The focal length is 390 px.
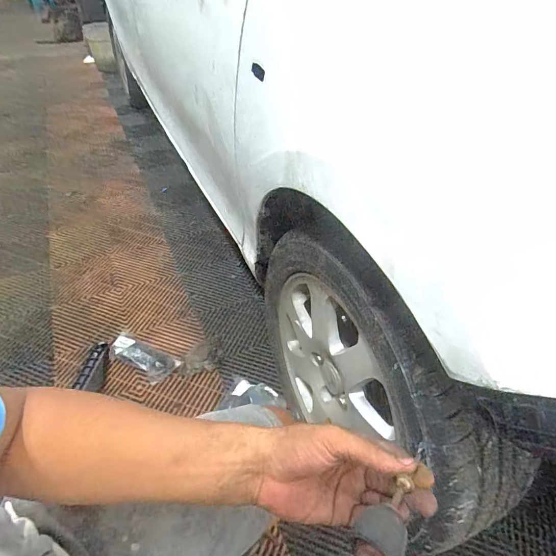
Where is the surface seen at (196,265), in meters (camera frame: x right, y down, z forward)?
(-0.284, -0.043, 1.338)

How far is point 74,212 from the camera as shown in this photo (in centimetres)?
154.7

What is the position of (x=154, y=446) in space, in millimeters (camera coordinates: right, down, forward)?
(-106, 146, 332)

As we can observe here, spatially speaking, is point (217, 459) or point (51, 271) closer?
point (217, 459)

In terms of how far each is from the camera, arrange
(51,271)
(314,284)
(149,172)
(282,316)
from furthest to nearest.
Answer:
(149,172) > (51,271) > (282,316) > (314,284)

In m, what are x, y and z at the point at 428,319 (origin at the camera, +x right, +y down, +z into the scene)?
(0.142, 0.039, 0.363)

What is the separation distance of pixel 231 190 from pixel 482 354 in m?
0.826

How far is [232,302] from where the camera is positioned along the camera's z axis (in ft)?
4.023

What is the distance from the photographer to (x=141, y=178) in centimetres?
180.6

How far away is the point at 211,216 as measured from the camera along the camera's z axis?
1.495 meters

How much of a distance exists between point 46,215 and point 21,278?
0.399m

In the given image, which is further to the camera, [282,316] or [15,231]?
[15,231]

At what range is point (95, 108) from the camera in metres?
2.257

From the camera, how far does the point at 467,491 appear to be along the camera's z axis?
1.504 ft

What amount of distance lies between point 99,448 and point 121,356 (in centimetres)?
75.1

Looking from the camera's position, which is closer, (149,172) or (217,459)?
(217,459)

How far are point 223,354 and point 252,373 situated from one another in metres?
0.101

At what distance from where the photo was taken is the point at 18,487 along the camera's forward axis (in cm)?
32.4

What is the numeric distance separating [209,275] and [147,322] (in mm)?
259

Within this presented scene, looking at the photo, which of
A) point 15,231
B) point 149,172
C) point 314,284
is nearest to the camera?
point 314,284

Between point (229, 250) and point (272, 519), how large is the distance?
0.934 m

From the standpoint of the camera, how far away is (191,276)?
130.6cm

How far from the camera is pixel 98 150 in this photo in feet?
6.443
